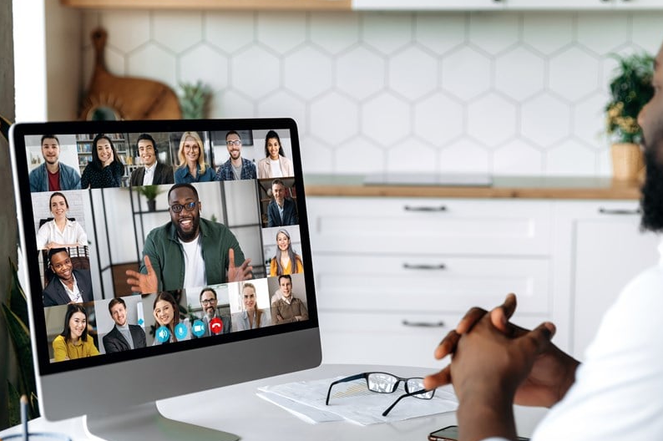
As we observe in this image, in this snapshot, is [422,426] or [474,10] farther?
[474,10]

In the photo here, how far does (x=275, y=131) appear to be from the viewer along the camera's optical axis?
1569 mm

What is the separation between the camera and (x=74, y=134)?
4.38ft

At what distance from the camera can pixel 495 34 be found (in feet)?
13.3

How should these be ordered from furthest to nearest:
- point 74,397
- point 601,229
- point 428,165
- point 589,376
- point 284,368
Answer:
point 428,165, point 601,229, point 284,368, point 74,397, point 589,376

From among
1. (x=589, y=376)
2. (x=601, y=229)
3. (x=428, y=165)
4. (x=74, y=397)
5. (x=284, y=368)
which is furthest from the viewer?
(x=428, y=165)

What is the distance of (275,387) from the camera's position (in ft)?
5.77

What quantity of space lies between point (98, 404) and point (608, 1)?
2.94 metres

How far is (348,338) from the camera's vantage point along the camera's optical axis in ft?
11.9

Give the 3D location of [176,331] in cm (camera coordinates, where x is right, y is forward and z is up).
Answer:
(-22, 140, -16)

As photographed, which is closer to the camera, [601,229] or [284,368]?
[284,368]

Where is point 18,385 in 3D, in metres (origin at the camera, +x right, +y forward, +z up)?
(-0.66, 2.08, -0.35)

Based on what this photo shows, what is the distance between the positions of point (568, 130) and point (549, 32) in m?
0.40

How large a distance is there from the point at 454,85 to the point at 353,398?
2.58 m

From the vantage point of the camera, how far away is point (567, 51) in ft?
13.3

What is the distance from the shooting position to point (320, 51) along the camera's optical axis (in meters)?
4.13

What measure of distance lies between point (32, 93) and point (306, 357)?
2.60 meters

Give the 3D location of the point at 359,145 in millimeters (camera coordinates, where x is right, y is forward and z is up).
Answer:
(116, 4148, 309)

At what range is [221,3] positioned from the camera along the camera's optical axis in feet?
12.7

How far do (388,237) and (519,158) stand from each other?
839 mm

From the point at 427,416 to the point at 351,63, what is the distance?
2.69m

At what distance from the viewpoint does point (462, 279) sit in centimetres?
356

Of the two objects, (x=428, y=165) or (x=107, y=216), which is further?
(x=428, y=165)
